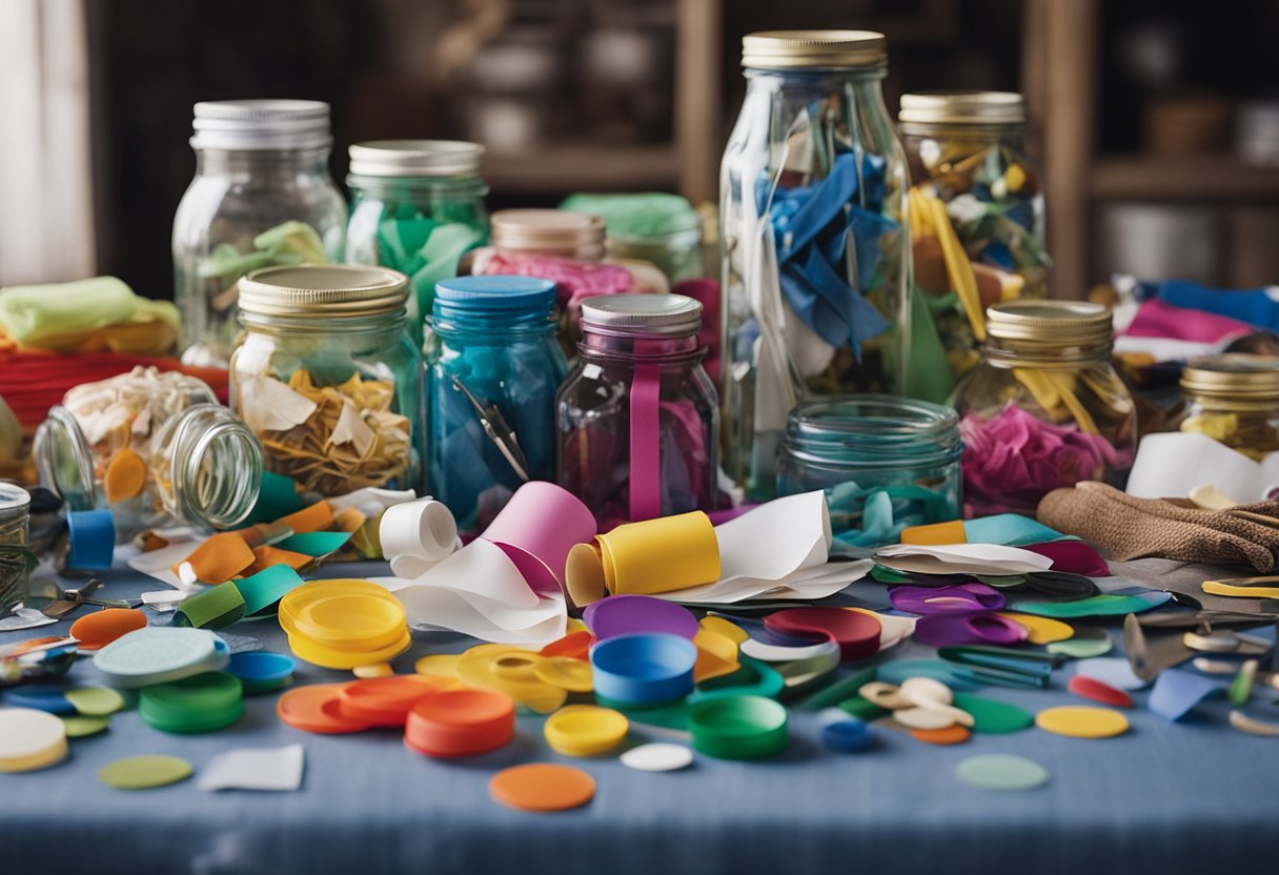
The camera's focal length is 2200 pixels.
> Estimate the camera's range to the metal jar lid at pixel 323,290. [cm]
115.8 centimeters.
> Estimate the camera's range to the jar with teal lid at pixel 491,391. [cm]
117.1 centimeters.
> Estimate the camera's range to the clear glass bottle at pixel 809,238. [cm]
120.3 centimeters.
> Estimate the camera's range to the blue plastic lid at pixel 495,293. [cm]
116.1 centimeters.
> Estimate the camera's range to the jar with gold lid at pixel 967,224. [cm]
132.6 centimeters.
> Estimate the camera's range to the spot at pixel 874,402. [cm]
120.4 centimeters.
